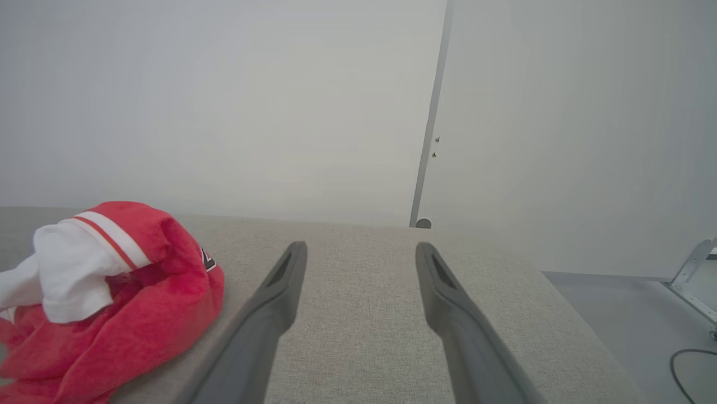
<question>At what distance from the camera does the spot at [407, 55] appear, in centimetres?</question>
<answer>Approximately 57.0 centimetres.</answer>
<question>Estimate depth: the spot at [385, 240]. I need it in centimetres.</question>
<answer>Approximately 45.6 centimetres.</answer>
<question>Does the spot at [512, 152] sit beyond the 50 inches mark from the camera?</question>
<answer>No.</answer>
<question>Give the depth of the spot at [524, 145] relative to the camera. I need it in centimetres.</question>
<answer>Approximately 68.8 centimetres.</answer>
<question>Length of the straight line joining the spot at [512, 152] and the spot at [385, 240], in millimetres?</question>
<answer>Approximately 460 millimetres.</answer>
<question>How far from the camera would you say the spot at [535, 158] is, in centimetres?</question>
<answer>Approximately 70.2 centimetres.</answer>
